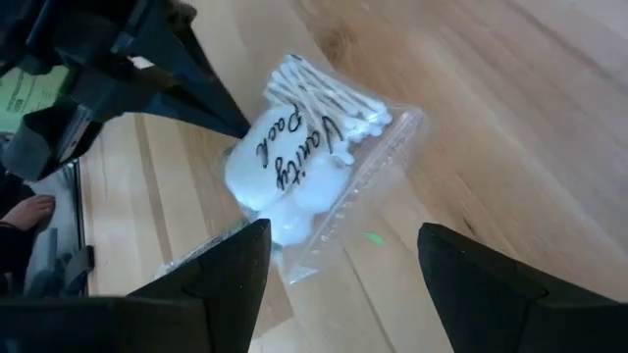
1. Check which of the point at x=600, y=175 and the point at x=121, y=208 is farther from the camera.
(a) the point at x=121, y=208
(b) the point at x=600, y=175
a
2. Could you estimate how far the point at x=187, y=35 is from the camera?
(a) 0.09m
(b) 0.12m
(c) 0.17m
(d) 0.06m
c
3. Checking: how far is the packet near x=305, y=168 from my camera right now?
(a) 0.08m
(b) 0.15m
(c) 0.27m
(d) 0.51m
b
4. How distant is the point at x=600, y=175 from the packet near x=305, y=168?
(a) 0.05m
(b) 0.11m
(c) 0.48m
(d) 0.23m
b
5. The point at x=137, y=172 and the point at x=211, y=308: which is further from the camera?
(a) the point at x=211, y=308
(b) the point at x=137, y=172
b
